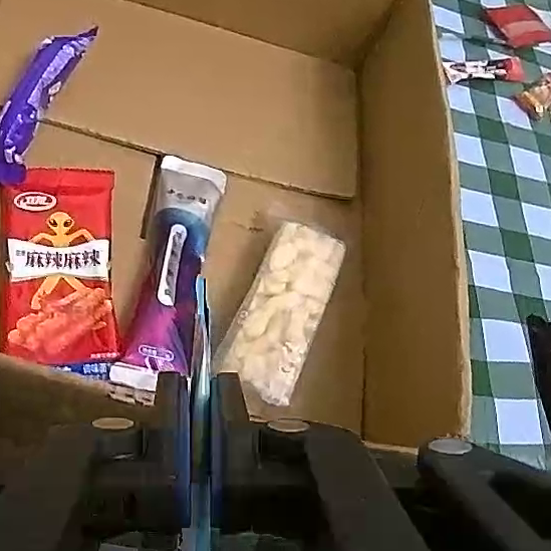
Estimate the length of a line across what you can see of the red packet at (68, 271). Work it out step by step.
Real size ≈ 5.3 cm
Edges: (7, 270), (108, 272)
Apparent size = √((108 − 7)² + (272 − 270)²) = 101 px
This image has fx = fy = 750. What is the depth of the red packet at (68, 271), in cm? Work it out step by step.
Distance from the camera = focal length × real size ÷ apparent size = 750 × 5.3 ÷ 101 = 39.4 cm
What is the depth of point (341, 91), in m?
0.53
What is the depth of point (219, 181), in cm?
45.0
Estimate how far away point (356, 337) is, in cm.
41.1
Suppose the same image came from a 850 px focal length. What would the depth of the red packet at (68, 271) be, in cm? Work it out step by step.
Distance from the camera = focal length × real size ÷ apparent size = 850 × 5.3 ÷ 101 = 44.6 cm
